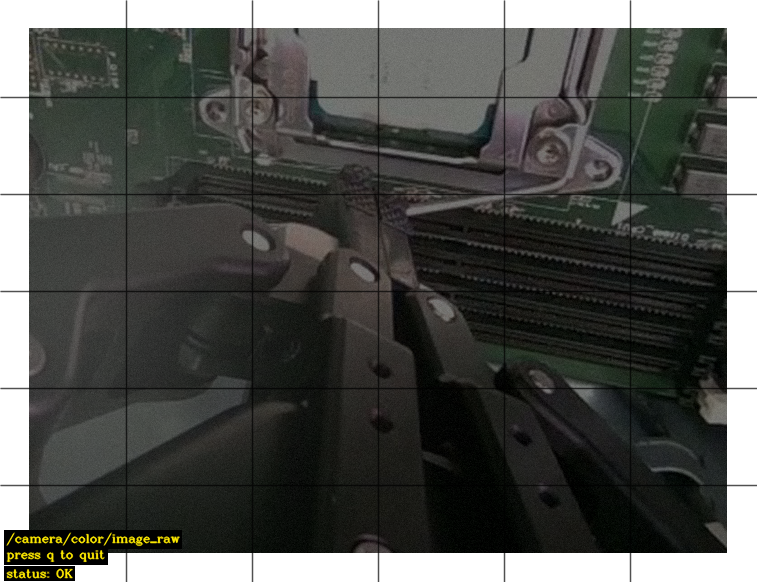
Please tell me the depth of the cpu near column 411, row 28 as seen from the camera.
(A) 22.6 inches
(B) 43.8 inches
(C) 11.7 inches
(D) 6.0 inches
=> (D) 6.0 inches
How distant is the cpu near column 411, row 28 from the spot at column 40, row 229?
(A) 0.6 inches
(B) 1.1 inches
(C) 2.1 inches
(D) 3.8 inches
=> (D) 3.8 inches
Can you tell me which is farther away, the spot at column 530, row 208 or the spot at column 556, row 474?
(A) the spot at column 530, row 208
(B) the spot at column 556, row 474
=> (A) the spot at column 530, row 208
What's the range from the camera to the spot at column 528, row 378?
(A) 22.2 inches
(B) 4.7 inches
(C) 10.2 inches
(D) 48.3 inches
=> (B) 4.7 inches
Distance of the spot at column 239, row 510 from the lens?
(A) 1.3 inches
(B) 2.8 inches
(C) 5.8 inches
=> (B) 2.8 inches
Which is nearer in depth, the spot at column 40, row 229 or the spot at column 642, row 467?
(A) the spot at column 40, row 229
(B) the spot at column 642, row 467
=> (A) the spot at column 40, row 229
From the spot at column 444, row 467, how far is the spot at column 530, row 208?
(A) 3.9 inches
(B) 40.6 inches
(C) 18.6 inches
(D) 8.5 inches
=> (A) 3.9 inches
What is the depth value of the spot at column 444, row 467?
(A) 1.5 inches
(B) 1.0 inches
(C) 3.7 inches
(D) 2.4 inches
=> (C) 3.7 inches
